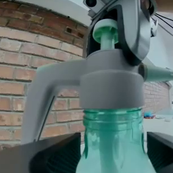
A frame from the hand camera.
Query: Guess how far the surface at (169,35) is from the lens.
Options: 489 mm | 267 mm | 1643 mm | 896 mm
Result: 1643 mm
Query: What distance separates the surface at (169,35) from the surface at (172,46)?
Options: 2099 mm | 1239 mm | 731 mm | 432 mm
Result: 432 mm
Query: Based on this photo, what's the distance between the surface at (128,123) and the surface at (164,129)?
Options: 615 mm | 983 mm
Result: 615 mm
Query: So which is further, the surface at (144,54) or the surface at (78,51)?
Options: the surface at (78,51) | the surface at (144,54)
Result: the surface at (78,51)
Query: From the camera, how far is the surface at (172,46)?
Options: 837 mm | 3839 mm | 391 mm | 1792 mm
Result: 1792 mm
Query: Estimate the distance between the camera and the surface at (164,129).
Options: 590 mm | 356 mm
Result: 356 mm
Query: Quick one: depth of the surface at (155,45)?
Options: 492 mm | 1017 mm | 238 mm | 115 mm
Result: 1017 mm
